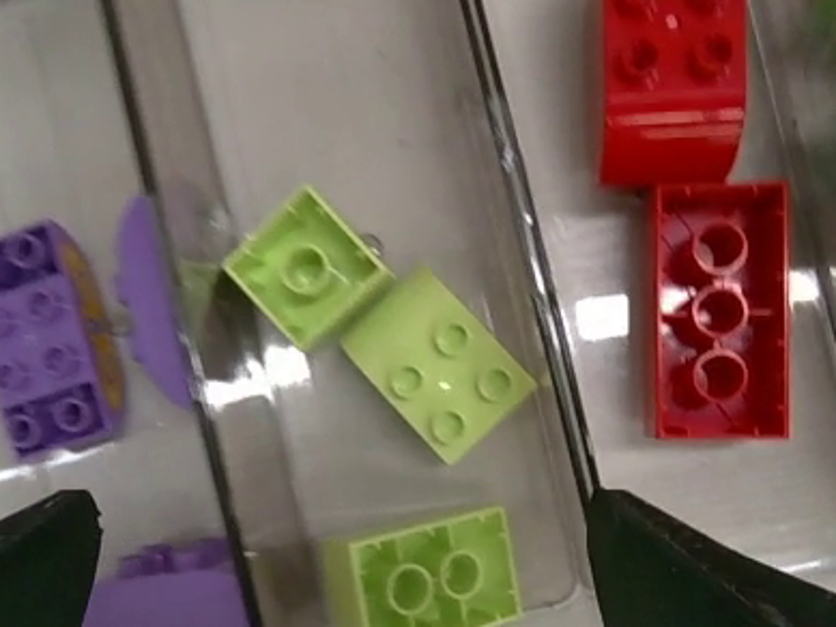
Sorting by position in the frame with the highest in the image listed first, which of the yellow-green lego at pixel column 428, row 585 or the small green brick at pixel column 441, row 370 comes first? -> The small green brick
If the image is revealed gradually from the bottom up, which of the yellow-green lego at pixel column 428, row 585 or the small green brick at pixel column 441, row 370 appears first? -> The yellow-green lego
